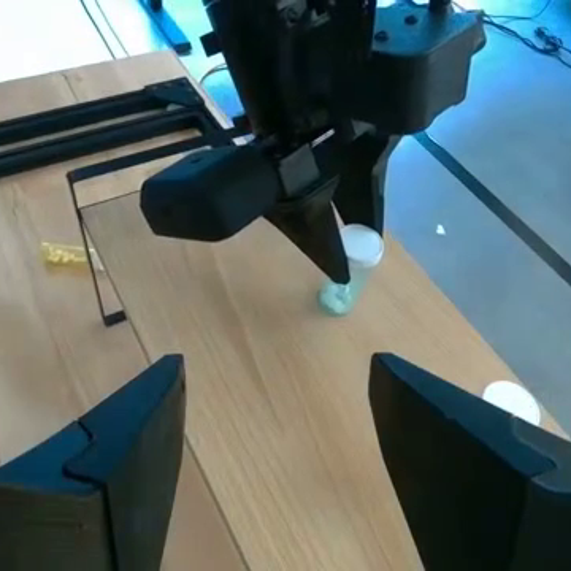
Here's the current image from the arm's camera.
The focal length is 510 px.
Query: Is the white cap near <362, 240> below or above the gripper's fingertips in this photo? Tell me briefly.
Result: The white cap near <362, 240> appears above the gripper's fingertips in the photo.
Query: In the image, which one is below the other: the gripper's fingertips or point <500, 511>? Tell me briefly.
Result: In the image, point <500, 511> is below the gripper's fingertips.
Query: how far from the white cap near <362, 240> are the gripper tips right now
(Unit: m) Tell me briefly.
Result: approx 0.196m
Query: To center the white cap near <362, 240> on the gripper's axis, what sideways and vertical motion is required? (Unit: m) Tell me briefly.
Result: The gripper should go 0.060m to the right and 0.021m down.
